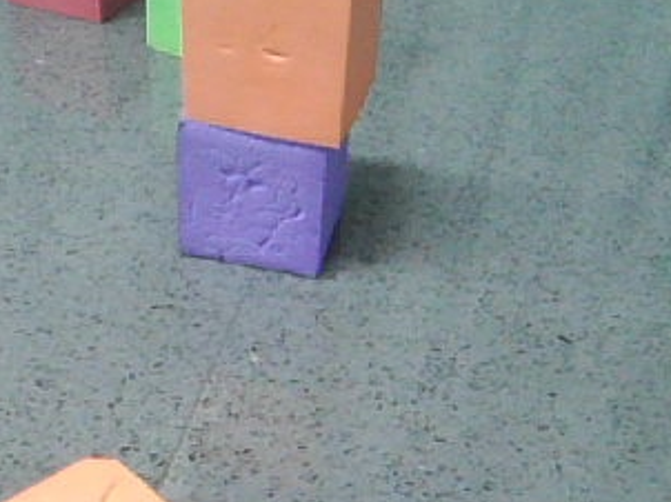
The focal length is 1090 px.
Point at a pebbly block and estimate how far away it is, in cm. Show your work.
Pixel: (263, 198)
Endpoints: (181, 188), (340, 211)
Size in the image = √((340 - 181)² + (211 - 188)²) = 161 px
Physical size ≈ 6.3 cm
Depth = focal length · physical size / size in the image = 1090 · 6.3 / 161 = 42.7 cm
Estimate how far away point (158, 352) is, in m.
0.40
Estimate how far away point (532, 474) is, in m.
0.36
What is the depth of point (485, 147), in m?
0.53
